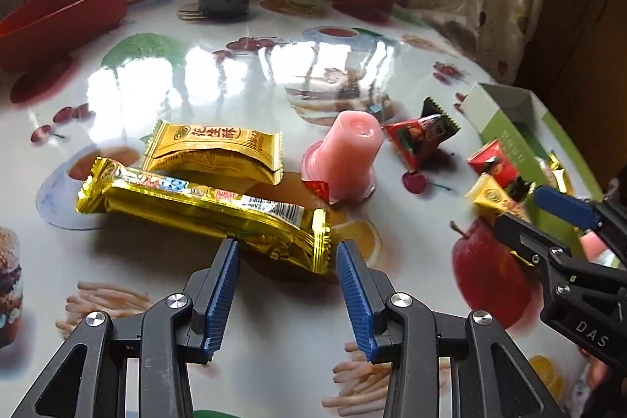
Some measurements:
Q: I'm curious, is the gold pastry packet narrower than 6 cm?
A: yes
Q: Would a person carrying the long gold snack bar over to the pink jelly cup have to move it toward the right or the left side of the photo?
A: right
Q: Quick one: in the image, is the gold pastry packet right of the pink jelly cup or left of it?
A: left
